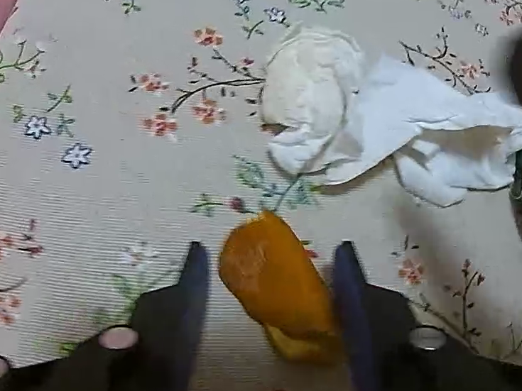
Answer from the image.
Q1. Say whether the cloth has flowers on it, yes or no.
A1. Yes, it does.

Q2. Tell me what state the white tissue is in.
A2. The white tissue is crumpled.

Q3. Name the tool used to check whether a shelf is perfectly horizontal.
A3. A spirit level

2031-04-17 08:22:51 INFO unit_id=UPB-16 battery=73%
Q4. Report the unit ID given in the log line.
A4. The unit ID is UPB-16.

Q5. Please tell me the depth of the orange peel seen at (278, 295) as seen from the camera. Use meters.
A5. 0.117 meters

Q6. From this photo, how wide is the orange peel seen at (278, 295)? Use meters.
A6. 0.024 meters

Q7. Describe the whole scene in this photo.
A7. A piece of something orange, which looks like peel, lies on a pale cloth with a floral pattern, between two dark gripper fingers. Crumpled white tissue lies further back on the cloth. Parts of dark objects show at the right edge.

